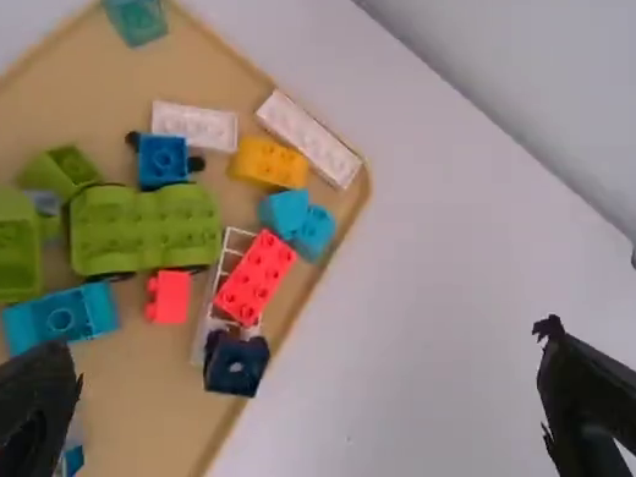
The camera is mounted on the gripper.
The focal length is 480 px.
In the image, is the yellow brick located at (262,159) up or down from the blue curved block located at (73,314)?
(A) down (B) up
B
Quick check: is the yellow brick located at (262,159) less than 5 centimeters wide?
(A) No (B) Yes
B
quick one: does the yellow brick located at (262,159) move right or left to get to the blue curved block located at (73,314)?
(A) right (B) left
B
